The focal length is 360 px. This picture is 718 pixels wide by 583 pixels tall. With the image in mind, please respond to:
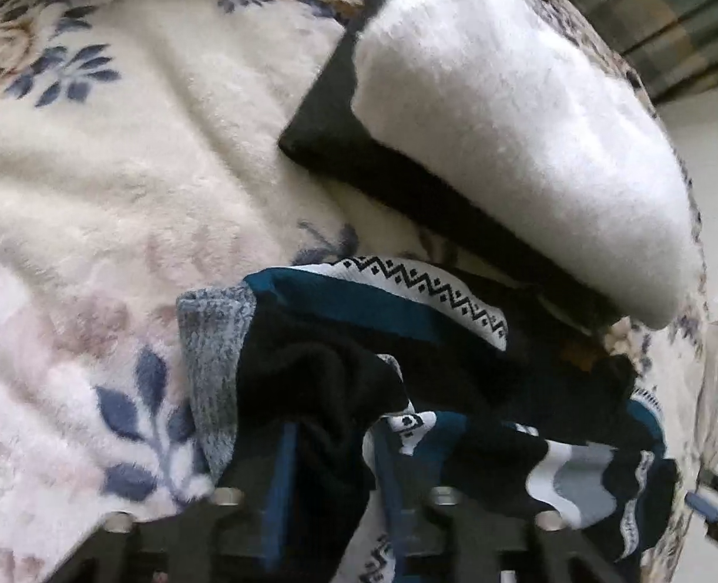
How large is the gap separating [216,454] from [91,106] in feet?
0.570

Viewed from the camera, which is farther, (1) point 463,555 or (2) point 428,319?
(2) point 428,319

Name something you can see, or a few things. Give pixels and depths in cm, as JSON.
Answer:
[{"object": "grey cuff", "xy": [212, 358], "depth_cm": 11.5}, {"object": "small dark knit sweater", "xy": [386, 339], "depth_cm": 14.9}, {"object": "floral blanket", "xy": [33, 228], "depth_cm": 10.5}, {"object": "white fluffy garment", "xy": [514, 129], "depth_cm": 13.0}]

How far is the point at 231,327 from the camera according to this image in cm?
11.7

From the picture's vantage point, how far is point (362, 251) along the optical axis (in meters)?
0.167

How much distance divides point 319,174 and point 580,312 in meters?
0.196

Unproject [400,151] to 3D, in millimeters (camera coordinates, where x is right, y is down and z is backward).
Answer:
(18, -59, -143)

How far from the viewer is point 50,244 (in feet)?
0.352

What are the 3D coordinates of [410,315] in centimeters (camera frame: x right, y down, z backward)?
(2.2, 1.0, -15.3)

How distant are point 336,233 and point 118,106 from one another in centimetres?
12.9

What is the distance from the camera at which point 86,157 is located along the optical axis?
120mm

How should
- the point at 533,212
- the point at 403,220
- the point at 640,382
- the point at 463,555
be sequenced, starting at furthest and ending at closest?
1. the point at 640,382
2. the point at 403,220
3. the point at 533,212
4. the point at 463,555

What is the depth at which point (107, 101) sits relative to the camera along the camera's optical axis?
0.420 ft

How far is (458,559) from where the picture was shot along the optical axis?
5.7 cm

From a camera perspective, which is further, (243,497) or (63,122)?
(63,122)

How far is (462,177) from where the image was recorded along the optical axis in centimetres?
14.2

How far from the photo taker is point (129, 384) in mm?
111

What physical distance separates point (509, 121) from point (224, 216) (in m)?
0.126
